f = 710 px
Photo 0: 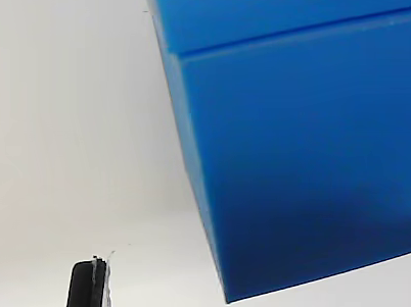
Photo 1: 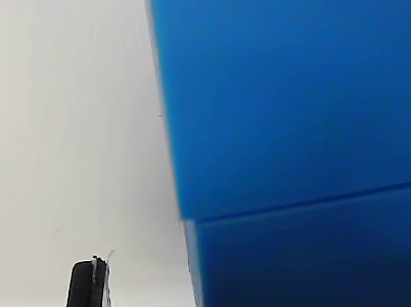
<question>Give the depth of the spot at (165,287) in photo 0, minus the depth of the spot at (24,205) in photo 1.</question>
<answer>4.0 cm.</answer>
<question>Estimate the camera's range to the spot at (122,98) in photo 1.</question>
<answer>15.4 cm.</answer>
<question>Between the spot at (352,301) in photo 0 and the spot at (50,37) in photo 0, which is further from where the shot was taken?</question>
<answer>The spot at (352,301) in photo 0.</answer>
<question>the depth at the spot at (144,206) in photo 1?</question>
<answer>16.8 cm.</answer>
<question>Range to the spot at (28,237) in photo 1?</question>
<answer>16.9 cm.</answer>
